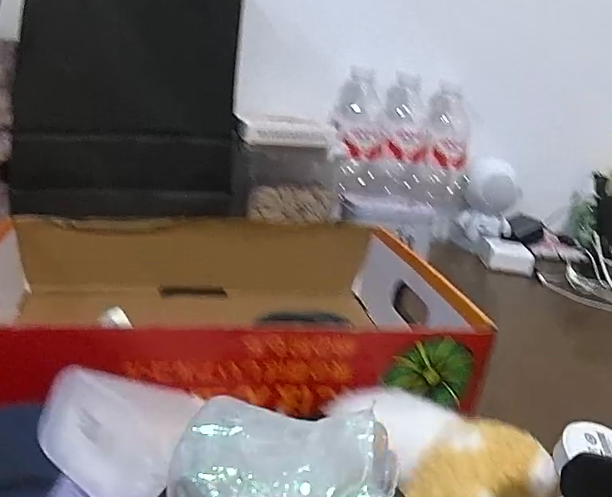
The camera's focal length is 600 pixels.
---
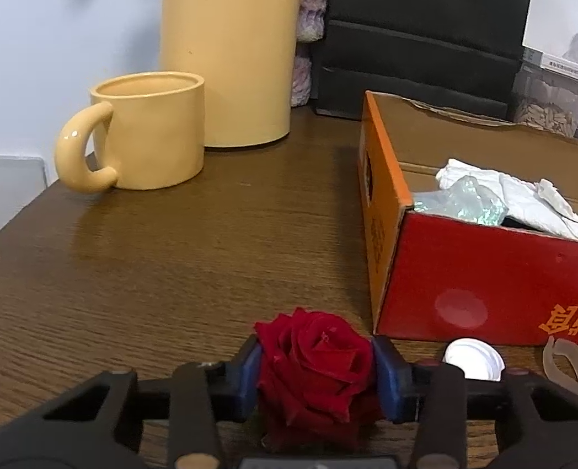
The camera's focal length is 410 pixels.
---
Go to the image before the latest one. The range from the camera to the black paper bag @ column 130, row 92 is 621 mm.
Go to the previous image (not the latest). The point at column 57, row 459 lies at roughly 213 mm from the camera.
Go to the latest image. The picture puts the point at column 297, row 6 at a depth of 364 mm.
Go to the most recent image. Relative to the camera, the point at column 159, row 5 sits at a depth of 568 mm.
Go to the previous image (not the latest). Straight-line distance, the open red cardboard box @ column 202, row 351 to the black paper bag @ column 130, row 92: 422 mm.
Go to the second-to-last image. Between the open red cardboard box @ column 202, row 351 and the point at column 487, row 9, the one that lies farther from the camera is the point at column 487, row 9.
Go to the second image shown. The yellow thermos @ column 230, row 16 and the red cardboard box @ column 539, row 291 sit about 321 mm from each other.
